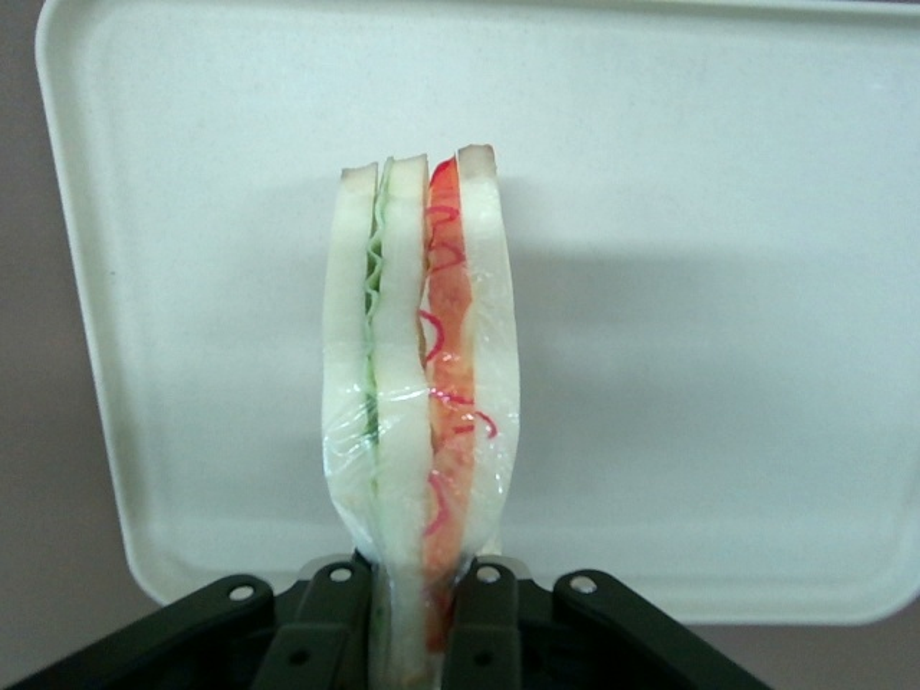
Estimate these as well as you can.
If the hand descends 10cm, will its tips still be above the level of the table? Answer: No
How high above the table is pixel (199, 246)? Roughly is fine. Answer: 0cm
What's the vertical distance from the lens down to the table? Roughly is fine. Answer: 22cm
